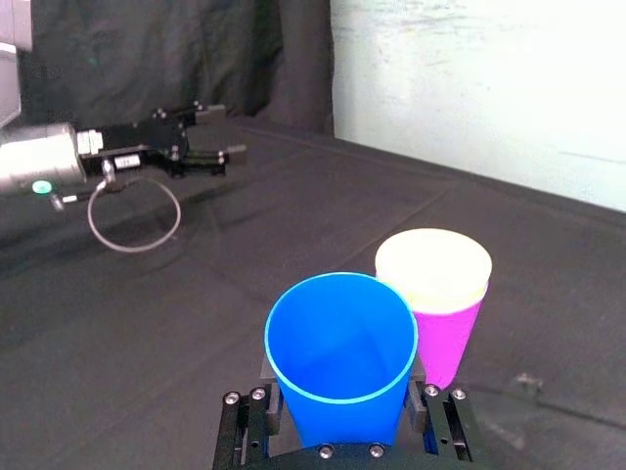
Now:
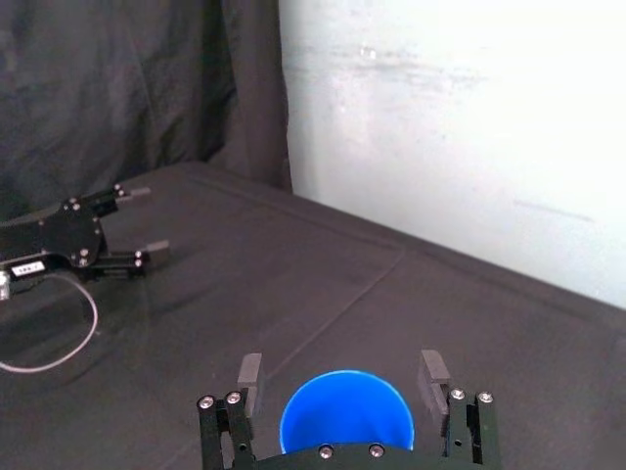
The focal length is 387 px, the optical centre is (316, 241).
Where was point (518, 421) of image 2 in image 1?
[570, 301]
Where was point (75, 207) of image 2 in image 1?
[163, 115]
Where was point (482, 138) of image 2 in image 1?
[528, 87]
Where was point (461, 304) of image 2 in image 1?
[510, 219]
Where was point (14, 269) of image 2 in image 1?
[116, 160]
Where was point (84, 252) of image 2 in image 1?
[175, 148]
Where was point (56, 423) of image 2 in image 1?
[148, 297]
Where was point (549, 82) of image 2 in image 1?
[603, 23]
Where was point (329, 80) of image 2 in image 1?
[373, 38]
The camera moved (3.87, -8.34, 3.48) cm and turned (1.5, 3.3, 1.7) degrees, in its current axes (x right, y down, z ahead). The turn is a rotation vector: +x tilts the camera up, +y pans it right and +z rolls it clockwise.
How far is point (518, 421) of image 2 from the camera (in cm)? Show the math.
Same point in image 1: (570, 301)
Lens distortion: small
Corrected for the turn = (570, 301) rotated by (-1.5, -3.3, -1.7) degrees = (542, 302)
Disparity in y = 302 − 421 = -119 px
Pixels from centre = 302 − 241 = 61 px
Depth = (focal length × move down − pixels from centre × move ahead) / disparity = (387 × (-8.34) − 61 × 3.48) / (-119) = (-3227.58 − 212.28) / (-119) = -3439.86 / (-119) = 28.9 cm
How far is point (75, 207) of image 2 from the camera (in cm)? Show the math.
Same point in image 1: (163, 115)
Lens distortion: small
Corrected for the turn = (163, 115) rotated by (-1.5, -3.3, -1.7) degrees = (134, 128)
Disparity in y = 128 − 207 = -79 px
Pixels from centre = 128 − 241 = -113 px
Depth = (focal length × move down − pixels from centre × move ahead) / disparity = (387 × (-8.34) − (-113) × 3.48) / (-79) = (-3227.58 − (-393.24)) / (-79) = -2834.34 / (-79) = 35.9 cm
